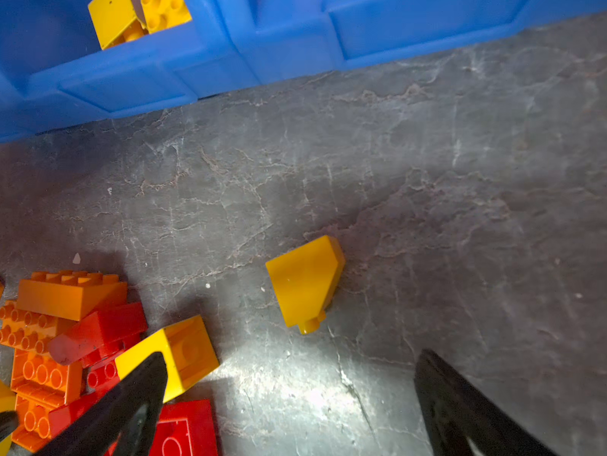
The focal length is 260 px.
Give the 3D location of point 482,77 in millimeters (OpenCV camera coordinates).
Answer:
(87, -69, 130)

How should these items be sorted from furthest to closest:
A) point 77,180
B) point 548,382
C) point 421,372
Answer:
1. point 77,180
2. point 548,382
3. point 421,372

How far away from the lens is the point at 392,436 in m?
0.130

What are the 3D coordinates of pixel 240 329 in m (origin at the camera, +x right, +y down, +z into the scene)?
(-0.039, 0.057, 0.155)

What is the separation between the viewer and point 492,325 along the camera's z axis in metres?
0.122

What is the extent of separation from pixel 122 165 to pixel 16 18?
0.093 meters

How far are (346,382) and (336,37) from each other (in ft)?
0.499

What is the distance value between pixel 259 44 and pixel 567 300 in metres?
0.166

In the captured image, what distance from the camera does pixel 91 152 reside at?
20.0 cm

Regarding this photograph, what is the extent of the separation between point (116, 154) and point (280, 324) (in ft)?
0.579

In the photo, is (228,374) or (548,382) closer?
(548,382)

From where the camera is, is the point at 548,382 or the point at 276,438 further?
the point at 276,438

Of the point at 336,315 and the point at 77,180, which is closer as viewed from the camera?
the point at 336,315

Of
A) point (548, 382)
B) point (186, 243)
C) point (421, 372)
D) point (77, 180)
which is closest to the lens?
point (421, 372)

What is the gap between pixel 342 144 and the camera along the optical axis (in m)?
0.146

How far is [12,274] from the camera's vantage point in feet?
0.713

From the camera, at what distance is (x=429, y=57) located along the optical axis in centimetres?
13.7

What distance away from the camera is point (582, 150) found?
4.64 inches

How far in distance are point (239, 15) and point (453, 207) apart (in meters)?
0.123

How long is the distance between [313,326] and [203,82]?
0.129m

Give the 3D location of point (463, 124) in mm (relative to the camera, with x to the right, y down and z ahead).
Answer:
(78, -48, 131)

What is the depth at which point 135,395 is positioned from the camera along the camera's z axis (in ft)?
0.246

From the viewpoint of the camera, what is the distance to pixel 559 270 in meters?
0.117
